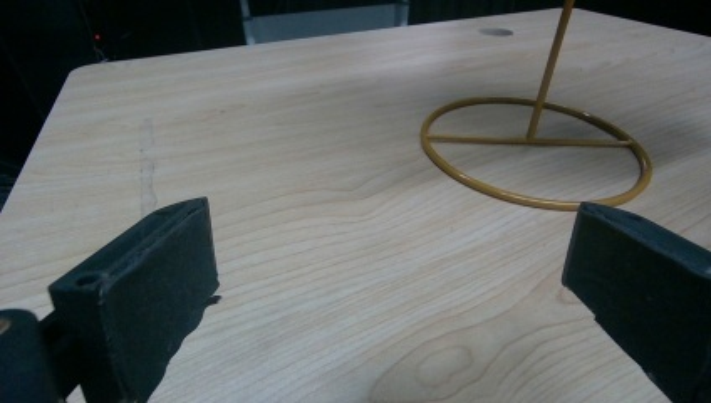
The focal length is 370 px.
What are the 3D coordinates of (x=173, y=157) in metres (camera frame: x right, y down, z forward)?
(-0.135, -0.033, 0.269)

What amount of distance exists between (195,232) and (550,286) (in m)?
0.161

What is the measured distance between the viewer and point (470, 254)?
0.190 meters

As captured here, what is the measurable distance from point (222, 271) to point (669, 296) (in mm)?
172

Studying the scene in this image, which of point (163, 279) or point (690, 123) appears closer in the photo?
point (163, 279)

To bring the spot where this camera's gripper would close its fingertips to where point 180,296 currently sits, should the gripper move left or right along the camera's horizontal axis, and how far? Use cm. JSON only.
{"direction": "left", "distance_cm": 4.7}

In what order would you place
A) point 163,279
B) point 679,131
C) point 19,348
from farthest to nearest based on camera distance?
point 679,131 > point 163,279 > point 19,348

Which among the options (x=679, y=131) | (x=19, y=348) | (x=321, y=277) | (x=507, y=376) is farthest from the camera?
(x=679, y=131)

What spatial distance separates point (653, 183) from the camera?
23.7 centimetres

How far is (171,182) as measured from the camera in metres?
0.244

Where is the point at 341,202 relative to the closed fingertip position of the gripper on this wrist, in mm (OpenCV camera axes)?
(-18, -7, 111)

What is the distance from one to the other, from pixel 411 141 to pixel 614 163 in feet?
0.473

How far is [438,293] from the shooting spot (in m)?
0.171

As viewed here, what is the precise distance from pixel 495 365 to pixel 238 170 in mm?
196

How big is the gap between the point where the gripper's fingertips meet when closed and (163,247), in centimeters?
6.3

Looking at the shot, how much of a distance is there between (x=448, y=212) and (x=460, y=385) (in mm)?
102

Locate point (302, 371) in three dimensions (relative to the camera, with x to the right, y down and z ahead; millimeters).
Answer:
(-21, 67, 142)

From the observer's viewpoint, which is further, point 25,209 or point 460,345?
point 25,209

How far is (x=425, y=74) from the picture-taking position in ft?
1.308

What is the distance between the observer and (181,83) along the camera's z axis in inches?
15.21

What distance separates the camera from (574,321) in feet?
0.518

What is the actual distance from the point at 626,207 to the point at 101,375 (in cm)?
26.0

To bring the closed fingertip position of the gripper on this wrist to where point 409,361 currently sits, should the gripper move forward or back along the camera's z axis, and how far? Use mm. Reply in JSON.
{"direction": "forward", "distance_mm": 31}

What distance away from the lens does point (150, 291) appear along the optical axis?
6.8 centimetres

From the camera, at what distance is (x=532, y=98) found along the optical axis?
347 millimetres

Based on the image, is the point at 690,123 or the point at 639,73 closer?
the point at 690,123

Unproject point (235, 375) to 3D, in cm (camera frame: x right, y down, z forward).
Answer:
(-4.7, 6.8, 14.1)
